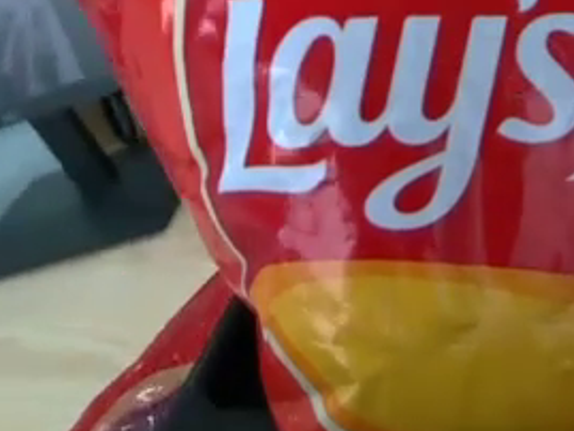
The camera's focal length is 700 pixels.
What distance separates the spot at (342, 92) from the camera? A rough figure will do. Say it as you would aloud.

Sixty-three millimetres

How far off is the spot at (415, 376) from whoever took this picture? A rough figure will do. Say it as you would aloud.

Sixty-eight millimetres

Work out how far the spot at (402, 167) is from the camera's viewpoint. A rough figure will do. Say it as you would aloud.

Sixty-four millimetres

How far is the spot at (118, 161) from where the picture was taken? A rough figure will do. Say it as you would aloud.

Seven hundred seventeen millimetres

How far does the camera sit from the spot at (479, 67)? A rough figure will do. Say it as you would aloud.

Sixty-one millimetres

Give the depth of the spot at (427, 323) relative to the camera. A rough figure will do. Say it as you would aloud.

Sixty-seven millimetres

What's the range from the camera to the spot at (272, 368)? A rough figure will do. Say it as you would aloud.

Seventy-five millimetres

I'd like to know the distance between the spot at (402, 167) and the spot at (427, 323). A rough figure will do. Say it as you would aloud.

Fifteen millimetres

